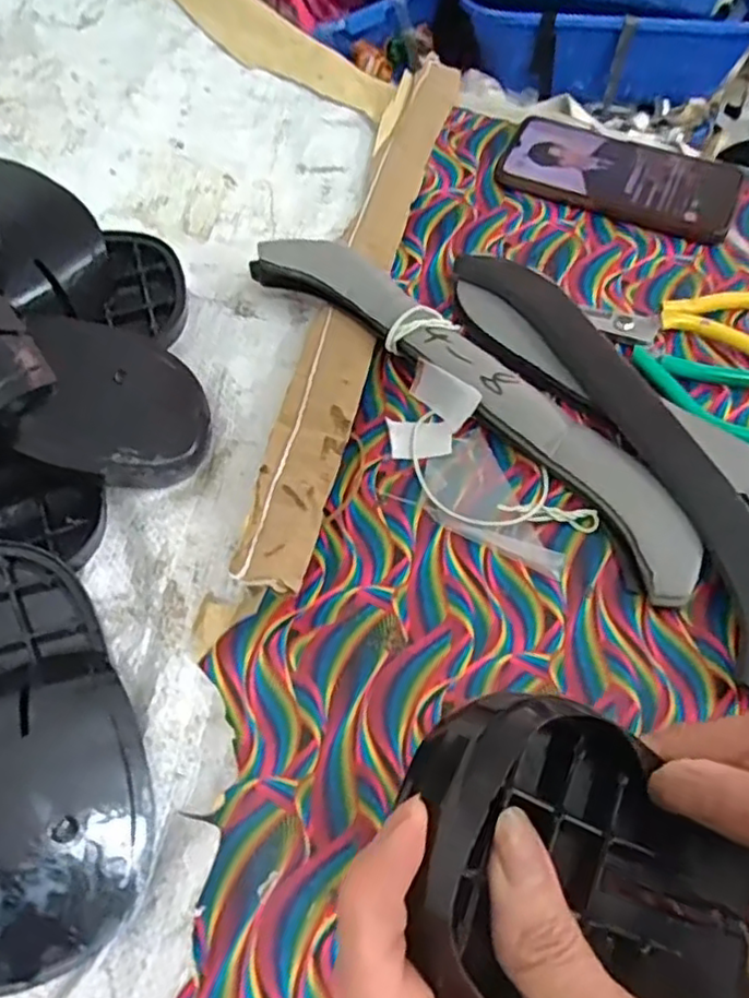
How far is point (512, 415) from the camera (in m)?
0.368
